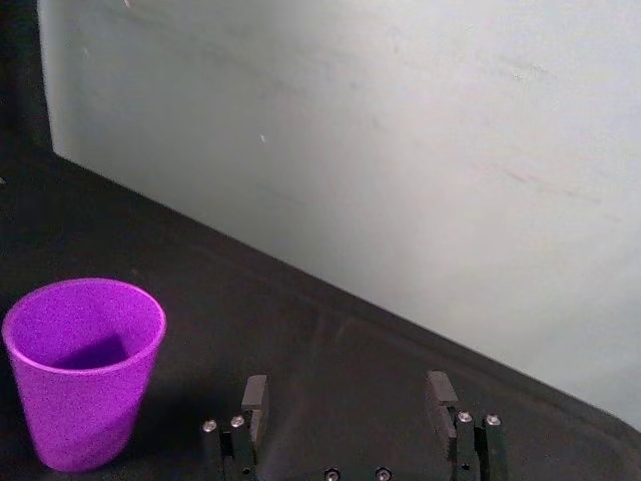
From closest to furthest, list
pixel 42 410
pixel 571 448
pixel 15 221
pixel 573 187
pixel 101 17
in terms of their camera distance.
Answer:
pixel 42 410 < pixel 571 448 < pixel 15 221 < pixel 573 187 < pixel 101 17

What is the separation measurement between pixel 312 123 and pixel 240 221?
249mm

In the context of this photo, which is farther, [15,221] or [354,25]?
[354,25]

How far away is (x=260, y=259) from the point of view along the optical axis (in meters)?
0.424

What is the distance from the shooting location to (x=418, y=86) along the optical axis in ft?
1.985

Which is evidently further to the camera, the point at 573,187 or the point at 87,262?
the point at 573,187

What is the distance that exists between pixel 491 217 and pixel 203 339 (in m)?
0.502

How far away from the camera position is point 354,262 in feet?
2.445

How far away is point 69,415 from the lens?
0.172 metres

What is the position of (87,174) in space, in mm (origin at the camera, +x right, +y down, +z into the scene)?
(-278, -79, 469)

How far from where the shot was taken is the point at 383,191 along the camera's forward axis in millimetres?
679

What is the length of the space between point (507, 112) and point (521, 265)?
0.806ft

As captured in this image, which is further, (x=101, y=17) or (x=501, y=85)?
(x=101, y=17)

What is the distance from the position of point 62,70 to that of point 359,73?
626 mm

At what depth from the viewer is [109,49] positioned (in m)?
0.753

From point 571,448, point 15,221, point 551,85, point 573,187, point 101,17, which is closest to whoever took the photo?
point 571,448

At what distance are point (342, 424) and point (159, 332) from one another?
17.7 cm

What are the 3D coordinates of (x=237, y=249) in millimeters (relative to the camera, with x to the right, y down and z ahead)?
(-89, 9, 427)

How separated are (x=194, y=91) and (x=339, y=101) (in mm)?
278

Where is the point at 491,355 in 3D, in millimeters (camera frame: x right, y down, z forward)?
(316, 211, 723)

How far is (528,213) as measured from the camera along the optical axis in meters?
0.616

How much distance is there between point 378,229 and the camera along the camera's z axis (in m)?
0.706

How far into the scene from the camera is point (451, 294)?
0.705 meters
